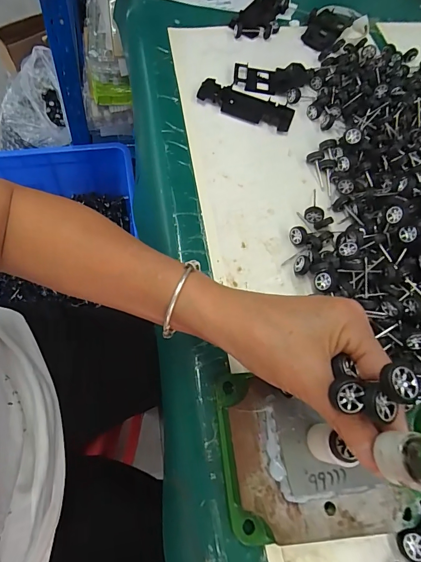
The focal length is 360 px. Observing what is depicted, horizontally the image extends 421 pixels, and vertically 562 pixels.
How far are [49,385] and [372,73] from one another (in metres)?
0.58

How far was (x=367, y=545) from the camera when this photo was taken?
329 millimetres

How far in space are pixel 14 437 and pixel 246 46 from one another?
563mm

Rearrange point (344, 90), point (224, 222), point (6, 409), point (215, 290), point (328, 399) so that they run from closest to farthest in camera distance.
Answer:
point (328, 399), point (215, 290), point (6, 409), point (224, 222), point (344, 90)

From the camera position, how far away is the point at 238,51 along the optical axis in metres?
0.49

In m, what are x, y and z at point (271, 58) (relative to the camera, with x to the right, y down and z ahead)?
(0.086, -0.323, 0.495)

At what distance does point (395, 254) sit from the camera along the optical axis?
0.39m

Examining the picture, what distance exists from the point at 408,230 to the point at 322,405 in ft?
0.74

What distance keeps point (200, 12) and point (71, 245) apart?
1.552ft

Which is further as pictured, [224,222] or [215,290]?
[224,222]

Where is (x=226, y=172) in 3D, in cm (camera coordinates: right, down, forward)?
(1.7, -13.1, 41.9)

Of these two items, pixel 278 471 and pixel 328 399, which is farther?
pixel 278 471

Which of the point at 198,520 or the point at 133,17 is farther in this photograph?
the point at 133,17

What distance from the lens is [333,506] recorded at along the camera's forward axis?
0.992 ft

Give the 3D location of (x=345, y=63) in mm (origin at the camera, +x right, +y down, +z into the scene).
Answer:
(188, -312, 502)

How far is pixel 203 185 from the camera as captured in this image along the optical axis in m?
0.41

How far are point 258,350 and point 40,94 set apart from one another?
1176 millimetres

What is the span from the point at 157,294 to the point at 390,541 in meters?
0.27

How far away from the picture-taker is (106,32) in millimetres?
743

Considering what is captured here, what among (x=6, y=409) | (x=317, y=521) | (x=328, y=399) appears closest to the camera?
(x=328, y=399)

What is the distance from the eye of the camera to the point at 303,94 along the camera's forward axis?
1.559ft

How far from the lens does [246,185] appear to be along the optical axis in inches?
16.48

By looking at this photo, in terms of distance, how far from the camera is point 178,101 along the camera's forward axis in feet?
1.46
